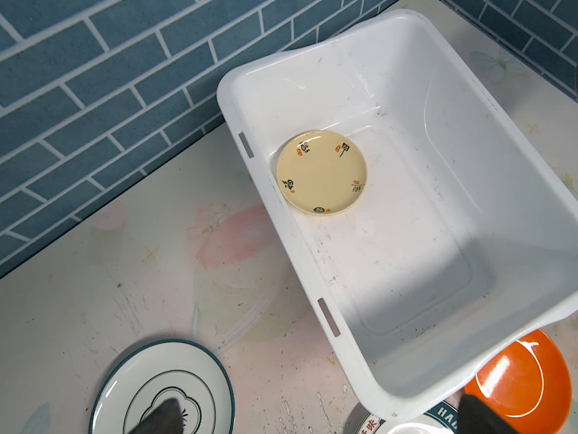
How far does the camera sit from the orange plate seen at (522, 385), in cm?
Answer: It's roughly 34.2 cm from the lens.
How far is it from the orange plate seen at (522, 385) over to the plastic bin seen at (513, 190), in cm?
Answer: Looks like 25.5 cm.
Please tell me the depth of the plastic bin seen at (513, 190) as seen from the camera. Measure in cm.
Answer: Approximately 34.3 cm.
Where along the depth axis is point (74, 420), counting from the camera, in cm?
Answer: Roughly 37.6 cm.
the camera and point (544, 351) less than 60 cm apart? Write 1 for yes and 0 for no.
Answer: 1
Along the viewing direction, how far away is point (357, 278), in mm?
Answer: I'd estimate 415 mm.
